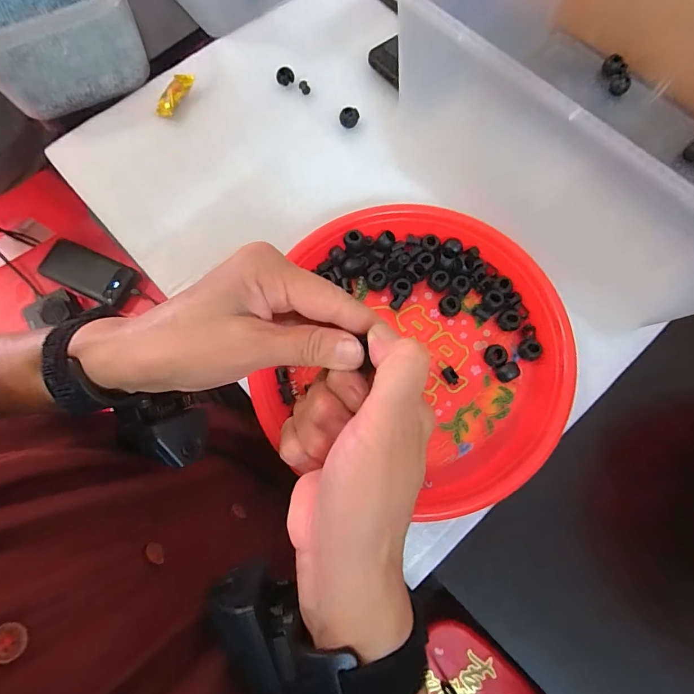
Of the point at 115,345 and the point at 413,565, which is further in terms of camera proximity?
the point at 413,565

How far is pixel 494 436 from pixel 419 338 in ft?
0.311

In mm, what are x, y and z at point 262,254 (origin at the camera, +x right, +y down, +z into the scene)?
(-40, -43, 187)

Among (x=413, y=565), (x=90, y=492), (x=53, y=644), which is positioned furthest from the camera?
(x=413, y=565)

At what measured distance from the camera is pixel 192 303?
0.180 m

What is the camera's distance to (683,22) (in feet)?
1.291

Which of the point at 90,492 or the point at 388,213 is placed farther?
the point at 388,213

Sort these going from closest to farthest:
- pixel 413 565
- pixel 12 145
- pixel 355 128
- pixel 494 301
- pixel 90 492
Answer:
pixel 90 492
pixel 413 565
pixel 494 301
pixel 355 128
pixel 12 145

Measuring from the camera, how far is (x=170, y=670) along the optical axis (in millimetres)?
168

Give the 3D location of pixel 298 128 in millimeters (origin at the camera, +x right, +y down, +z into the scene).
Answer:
(-48, -217, 395)

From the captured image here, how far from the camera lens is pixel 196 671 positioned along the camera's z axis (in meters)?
0.174

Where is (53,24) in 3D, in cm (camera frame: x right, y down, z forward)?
(-24.4, -26.7, 32.9)

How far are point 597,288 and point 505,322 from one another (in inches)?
3.39

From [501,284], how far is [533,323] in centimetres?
4.0

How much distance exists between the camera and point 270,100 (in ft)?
1.328

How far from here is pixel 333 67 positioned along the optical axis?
1.343 ft

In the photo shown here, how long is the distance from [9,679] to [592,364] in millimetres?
381

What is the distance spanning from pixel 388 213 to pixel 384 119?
0.118m

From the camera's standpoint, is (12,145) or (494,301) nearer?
(494,301)

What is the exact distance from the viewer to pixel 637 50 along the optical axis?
42.9 cm

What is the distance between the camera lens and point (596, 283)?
1.084 ft

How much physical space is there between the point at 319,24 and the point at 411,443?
0.473m

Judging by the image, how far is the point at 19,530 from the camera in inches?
6.42
